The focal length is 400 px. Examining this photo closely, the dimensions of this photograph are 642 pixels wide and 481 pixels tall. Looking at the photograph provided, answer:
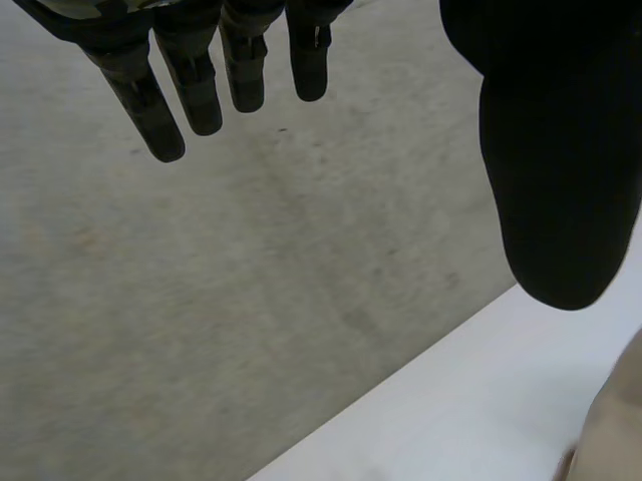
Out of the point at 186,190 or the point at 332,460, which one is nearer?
the point at 332,460

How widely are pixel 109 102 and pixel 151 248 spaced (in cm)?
21.8

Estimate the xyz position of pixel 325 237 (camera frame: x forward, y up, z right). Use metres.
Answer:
(0.625, 0.009, 0.006)

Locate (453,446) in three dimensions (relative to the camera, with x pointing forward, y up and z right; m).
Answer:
(0.392, -0.204, 0.132)

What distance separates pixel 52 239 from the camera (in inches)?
20.75

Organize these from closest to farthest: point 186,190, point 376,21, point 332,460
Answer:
point 332,460
point 186,190
point 376,21

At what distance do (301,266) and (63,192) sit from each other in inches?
13.67

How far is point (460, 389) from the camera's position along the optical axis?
0.480 metres

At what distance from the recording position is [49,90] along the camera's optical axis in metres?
0.543

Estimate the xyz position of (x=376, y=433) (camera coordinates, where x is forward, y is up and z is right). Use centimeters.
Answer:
(49.2, -23.8, 6.9)

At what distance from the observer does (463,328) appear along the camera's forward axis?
64.5cm

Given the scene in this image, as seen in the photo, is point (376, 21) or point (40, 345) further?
point (376, 21)

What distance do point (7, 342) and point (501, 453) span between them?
59.0 cm

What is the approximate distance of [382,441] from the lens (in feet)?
1.539

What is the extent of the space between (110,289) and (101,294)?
0.043 feet

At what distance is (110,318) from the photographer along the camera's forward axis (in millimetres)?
536

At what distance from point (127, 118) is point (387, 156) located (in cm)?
40.5

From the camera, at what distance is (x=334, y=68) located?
0.655 metres

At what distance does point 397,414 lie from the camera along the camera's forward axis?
1.659 feet

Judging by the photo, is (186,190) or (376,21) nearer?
(186,190)

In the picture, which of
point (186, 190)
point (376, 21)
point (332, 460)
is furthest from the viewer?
point (376, 21)

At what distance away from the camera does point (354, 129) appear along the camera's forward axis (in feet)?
2.146

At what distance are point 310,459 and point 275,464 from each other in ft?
0.226
